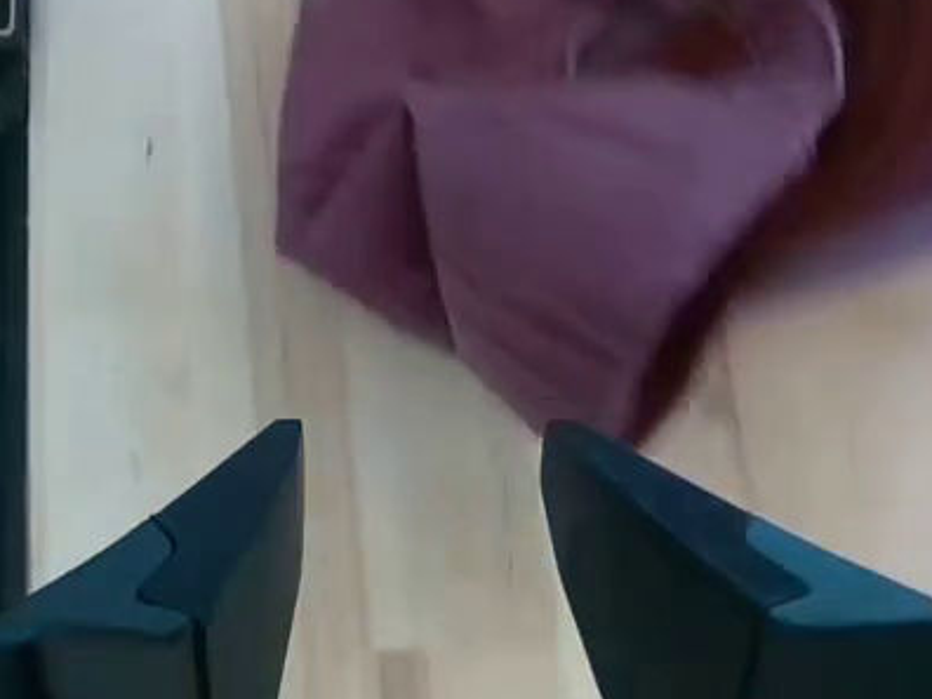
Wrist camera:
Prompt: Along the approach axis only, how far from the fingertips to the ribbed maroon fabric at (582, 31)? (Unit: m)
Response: 0.108

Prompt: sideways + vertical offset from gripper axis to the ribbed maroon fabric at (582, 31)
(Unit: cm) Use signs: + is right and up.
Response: +4.3, +5.9

